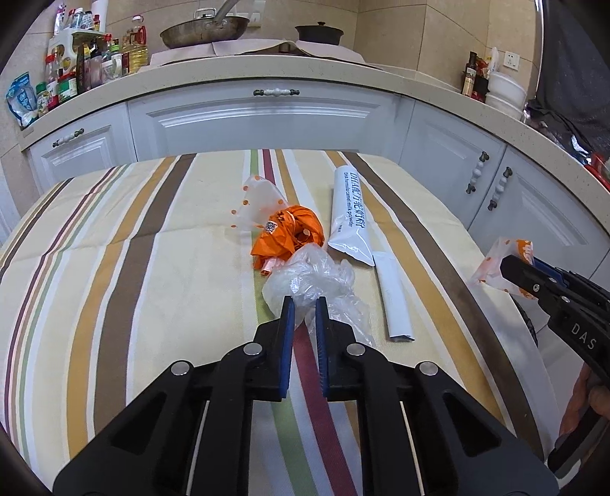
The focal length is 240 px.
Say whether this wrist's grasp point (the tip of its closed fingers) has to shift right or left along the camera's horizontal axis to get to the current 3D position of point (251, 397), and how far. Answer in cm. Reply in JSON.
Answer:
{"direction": "left", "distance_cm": 1.7}

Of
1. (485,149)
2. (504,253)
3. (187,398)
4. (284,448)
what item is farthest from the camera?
(485,149)

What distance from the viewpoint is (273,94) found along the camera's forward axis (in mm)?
497

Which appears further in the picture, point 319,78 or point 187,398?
point 319,78

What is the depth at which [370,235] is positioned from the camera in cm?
22.7

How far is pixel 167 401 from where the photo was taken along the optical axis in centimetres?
4.9

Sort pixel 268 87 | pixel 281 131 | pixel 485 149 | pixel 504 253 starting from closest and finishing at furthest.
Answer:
pixel 504 253 → pixel 485 149 → pixel 268 87 → pixel 281 131

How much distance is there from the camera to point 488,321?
6.20 inches

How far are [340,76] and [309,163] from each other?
1.261ft

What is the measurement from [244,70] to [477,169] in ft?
1.974

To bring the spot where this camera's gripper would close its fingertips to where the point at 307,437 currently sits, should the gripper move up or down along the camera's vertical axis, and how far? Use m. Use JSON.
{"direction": "down", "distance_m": 0.070}

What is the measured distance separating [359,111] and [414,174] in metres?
0.263

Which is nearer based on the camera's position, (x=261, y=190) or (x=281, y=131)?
(x=261, y=190)

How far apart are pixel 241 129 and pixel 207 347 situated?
1.864 feet

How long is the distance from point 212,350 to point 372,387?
0.358 feet

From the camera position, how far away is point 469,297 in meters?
0.177

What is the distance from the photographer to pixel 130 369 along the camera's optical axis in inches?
4.20

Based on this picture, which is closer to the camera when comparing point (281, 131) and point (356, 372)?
point (356, 372)

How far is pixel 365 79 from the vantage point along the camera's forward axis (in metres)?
0.534

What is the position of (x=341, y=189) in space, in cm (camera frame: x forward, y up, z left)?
(23.9, 5.9, -3.7)

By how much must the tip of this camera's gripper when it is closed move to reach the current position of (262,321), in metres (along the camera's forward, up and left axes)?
(0.020, -0.015, 0.029)

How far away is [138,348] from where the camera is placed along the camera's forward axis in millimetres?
119

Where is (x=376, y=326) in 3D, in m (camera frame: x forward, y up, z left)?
(0.154, -0.056, -0.050)

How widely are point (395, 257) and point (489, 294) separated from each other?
0.366ft

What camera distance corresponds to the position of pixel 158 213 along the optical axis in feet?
0.740

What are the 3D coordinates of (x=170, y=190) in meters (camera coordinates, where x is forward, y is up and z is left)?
(0.262, 0.072, 0.175)

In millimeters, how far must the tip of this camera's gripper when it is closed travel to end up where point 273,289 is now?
22
